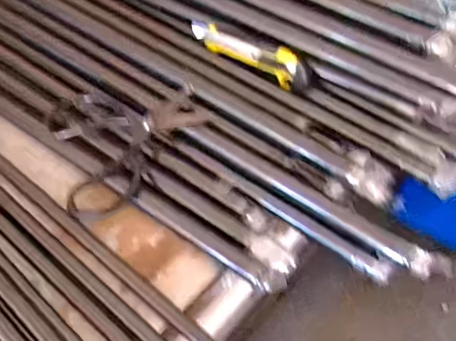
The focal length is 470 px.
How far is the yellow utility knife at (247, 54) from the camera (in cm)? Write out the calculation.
Edges: (192, 20), (317, 84)
Actual size parallel to the image plane ≈ 16.6 cm
Size in the image = √((317 − 192)² + (84 − 20)²) = 140 px
Distance = focal length × actual size ÷ size in the image = 470 × 16.6 ÷ 140 = 55.7 cm
